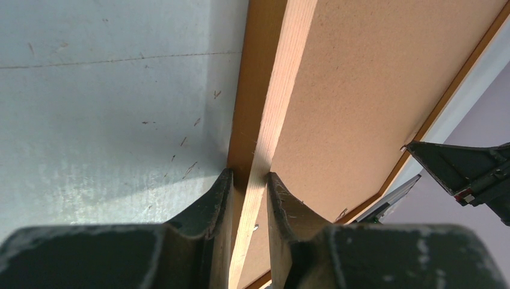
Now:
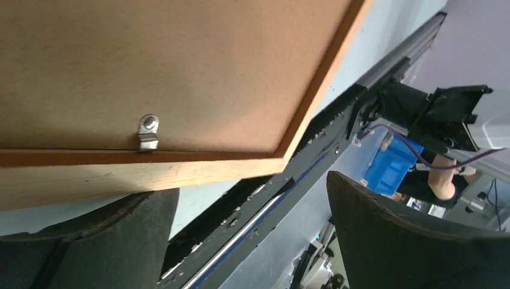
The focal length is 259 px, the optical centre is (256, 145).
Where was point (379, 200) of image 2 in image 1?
on the gripper
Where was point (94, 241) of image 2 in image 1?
on the gripper
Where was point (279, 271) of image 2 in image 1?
out of view
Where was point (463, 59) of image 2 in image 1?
[429, 210]
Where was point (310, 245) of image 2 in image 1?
out of view
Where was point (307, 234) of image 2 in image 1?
out of view
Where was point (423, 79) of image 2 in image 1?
[399, 213]
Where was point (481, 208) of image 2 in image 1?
out of view
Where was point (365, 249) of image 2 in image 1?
on the gripper
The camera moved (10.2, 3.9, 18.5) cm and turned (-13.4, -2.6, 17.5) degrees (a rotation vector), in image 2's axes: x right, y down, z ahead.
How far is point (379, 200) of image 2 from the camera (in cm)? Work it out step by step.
Match in image 1: it moves with the camera, so can't triangulate
Depth by eye ≈ 9.7 cm
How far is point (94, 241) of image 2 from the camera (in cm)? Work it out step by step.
Match in image 1: it moves with the camera, so can't triangulate
Depth by eye ≈ 7.0 cm
